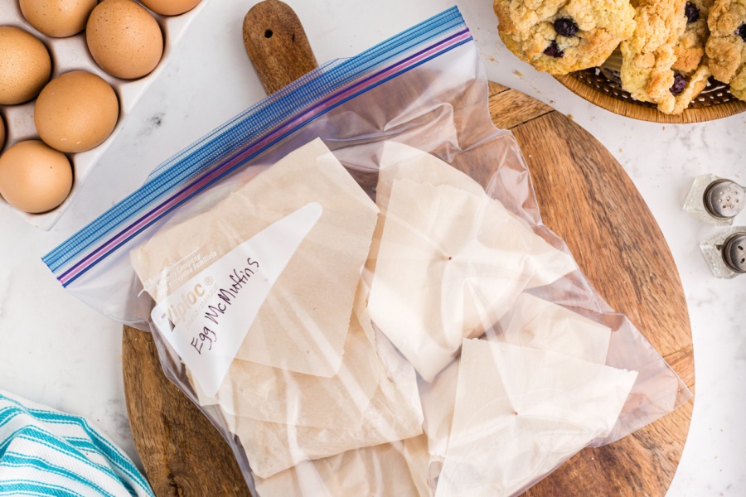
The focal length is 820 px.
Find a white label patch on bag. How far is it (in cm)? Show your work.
Pixel: (229, 298)
Edges: (181, 356), (312, 202)
Size in pixels = √((312 - 181)² + (356 - 202)²) = 202 px
True size ≈ 10.4 cm
Distance from the camera = focal length · true size / size in pixels = 820 · 10.4 / 202 = 42.2 cm
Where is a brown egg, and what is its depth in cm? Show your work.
Pixel: (76, 112)
Edges: (38, 132), (113, 91)
Size in pixels = √((113 - 38)² + (132 - 91)²) = 85 px
True size ≈ 4.8 cm
Distance from the camera = focal length · true size / size in pixels = 820 · 4.8 / 85 = 46.3 cm
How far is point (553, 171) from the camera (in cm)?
51.1
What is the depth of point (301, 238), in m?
0.423
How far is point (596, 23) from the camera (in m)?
0.469
